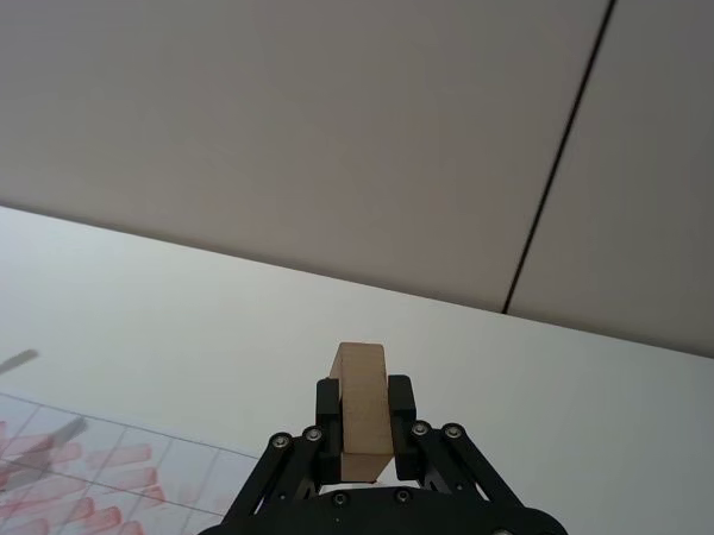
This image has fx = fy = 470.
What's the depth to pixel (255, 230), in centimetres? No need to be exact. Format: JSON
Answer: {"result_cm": 44}
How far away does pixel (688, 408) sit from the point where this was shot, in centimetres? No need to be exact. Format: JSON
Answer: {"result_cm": 36}
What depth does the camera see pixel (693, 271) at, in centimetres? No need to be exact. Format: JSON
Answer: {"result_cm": 36}
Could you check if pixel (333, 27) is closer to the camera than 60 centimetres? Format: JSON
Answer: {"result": true}
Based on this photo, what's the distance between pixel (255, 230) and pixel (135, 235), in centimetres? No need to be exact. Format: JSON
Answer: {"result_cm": 13}
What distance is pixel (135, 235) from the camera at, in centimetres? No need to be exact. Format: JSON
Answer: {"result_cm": 47}
